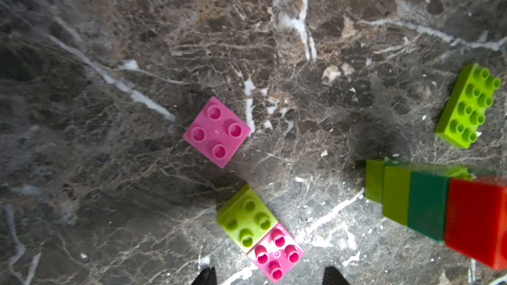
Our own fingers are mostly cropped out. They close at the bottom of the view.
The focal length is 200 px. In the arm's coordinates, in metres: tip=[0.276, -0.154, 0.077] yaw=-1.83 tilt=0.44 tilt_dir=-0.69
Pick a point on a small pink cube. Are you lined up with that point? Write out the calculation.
Small pink cube: pixel (216, 133)
Where the gripper would land: (253, 236)
Error right in the image ≈ -0.023 m
Error up in the image ≈ 0.065 m
Image right, in the arm's axes = (cos(yaw), sin(yaw)) = (cos(-1.83), sin(-1.83)) = (-0.256, -0.967)
Image up, in the arm's axes = (-sin(yaw), cos(yaw)) = (0.967, -0.256)
Move = error right × image right + error up × image up = -0.023 × (-0.256, -0.967) + 0.065 × (0.967, -0.256) = (0.069, 0.006) m
Goal = tip + move = (0.276, -0.154) + (0.069, 0.006) = (0.345, -0.148) m
Distance to move = √(0.069² + 0.006²) = 0.069 m
Lined up (within 0.02 m)? 0.069 ≥ 0.02, so no
